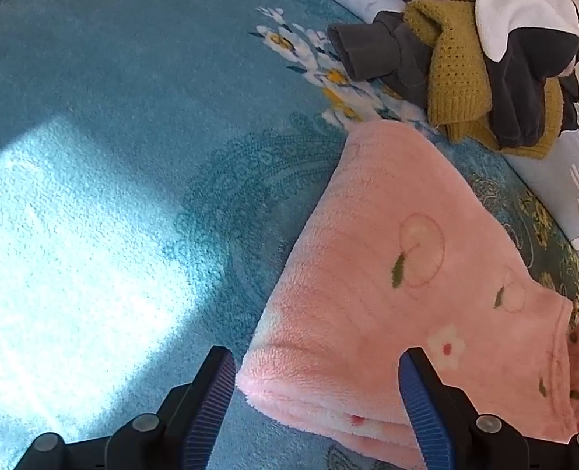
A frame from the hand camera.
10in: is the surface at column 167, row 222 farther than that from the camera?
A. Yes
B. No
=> B
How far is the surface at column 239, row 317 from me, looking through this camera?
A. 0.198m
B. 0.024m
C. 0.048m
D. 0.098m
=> A
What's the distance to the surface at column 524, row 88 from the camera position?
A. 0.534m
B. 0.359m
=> B
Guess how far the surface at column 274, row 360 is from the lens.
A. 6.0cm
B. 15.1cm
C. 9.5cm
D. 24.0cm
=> B
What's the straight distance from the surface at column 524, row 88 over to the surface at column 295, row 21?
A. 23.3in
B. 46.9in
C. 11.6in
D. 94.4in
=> C
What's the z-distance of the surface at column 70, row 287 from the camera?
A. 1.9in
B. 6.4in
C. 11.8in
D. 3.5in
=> B
